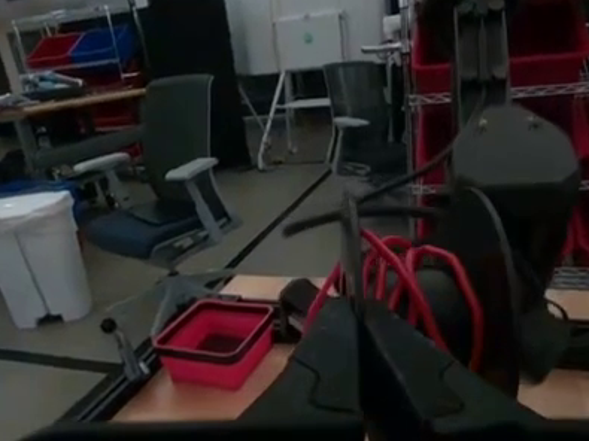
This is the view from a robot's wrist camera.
Out of pixel <30, 374> and pixel <439, 127>, which one is the farther away? Answer: pixel <30, 374>
Out of pixel <497, 178> and pixel <26, 239>, which one is the farther away? Answer: pixel <26, 239>
Out of pixel <109, 341> and pixel <105, 110>, which one is the farther away? Answer: pixel <105, 110>
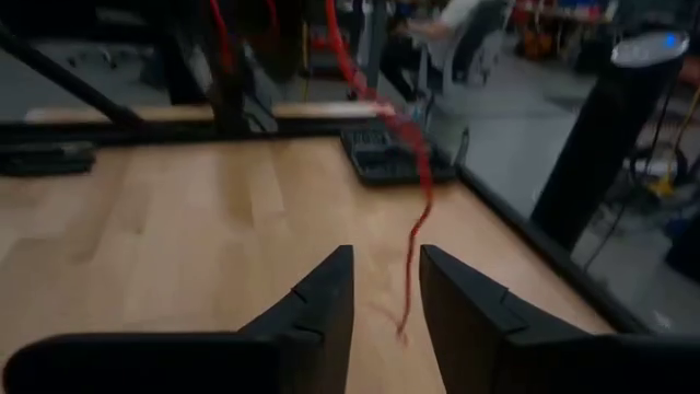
Out of pixel <637, 288> and pixel <11, 198>, which one is the farther away? Answer: pixel <637, 288>
Out of pixel <111, 131> and pixel <120, 61>, which one is the farther away? Answer: pixel <120, 61>
Out of pixel <544, 55> and pixel <666, 212>, which one is the farther away? Answer: pixel <544, 55>
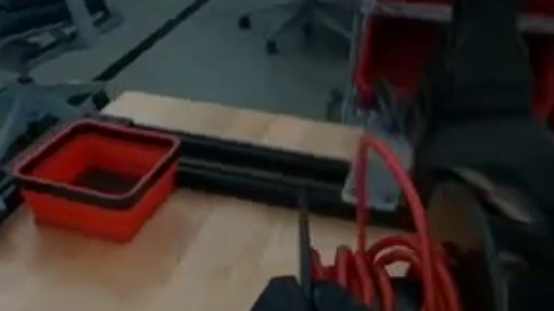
Out of pixel <327, 6> and pixel <45, 171>, which one is the farther away? Answer: pixel <327, 6>
Out of pixel <176, 31> and pixel <54, 31>, which one is the farther away? Answer: pixel <176, 31>
Out of pixel <426, 285> and pixel <233, 123>, which one is the farther away? Answer: pixel <233, 123>
